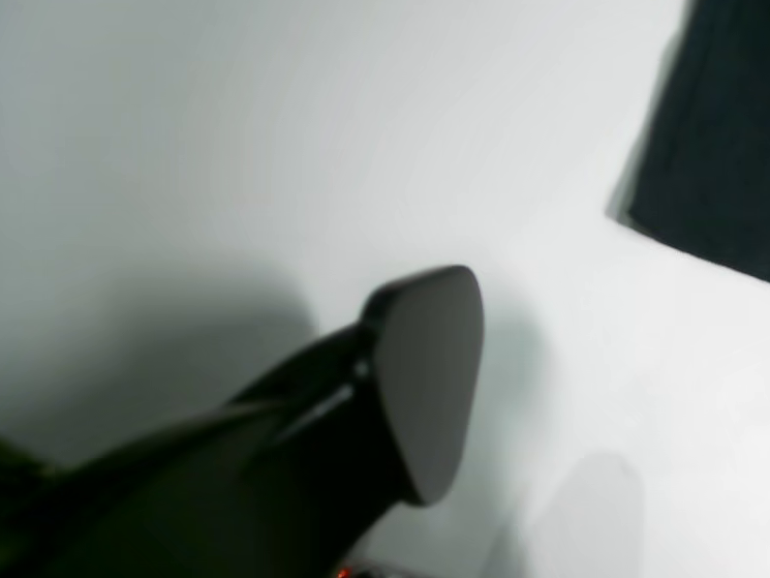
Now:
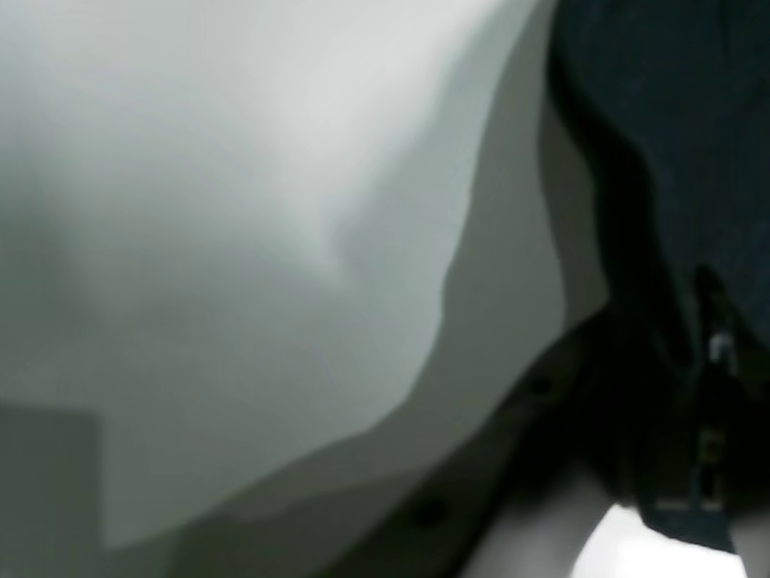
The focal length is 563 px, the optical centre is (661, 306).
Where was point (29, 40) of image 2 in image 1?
[458, 108]
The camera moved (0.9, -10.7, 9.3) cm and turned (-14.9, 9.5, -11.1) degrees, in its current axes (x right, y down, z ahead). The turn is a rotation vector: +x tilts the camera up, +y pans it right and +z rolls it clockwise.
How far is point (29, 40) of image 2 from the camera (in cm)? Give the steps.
Match in image 1: (458, 108)
Lens distortion: too large to triangulate
Depth ≈ 8.8 cm
